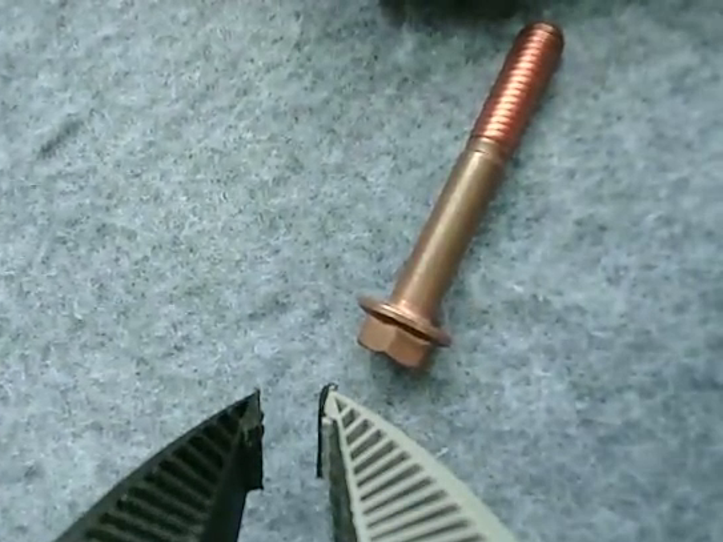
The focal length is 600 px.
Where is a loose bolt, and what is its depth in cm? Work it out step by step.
Position in the image: (450, 227)
Opposite edges: (390, 356), (517, 35)
Span in the image = √((517 - 390)² + (356 - 35)²) = 345 px
True span ≈ 7.2 cm
Distance from the camera = focal length × true span / span in the image = 600 × 7.2 / 345 = 12.5 cm
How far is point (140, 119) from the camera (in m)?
0.152
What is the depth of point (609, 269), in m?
0.122
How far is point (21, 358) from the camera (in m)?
0.161
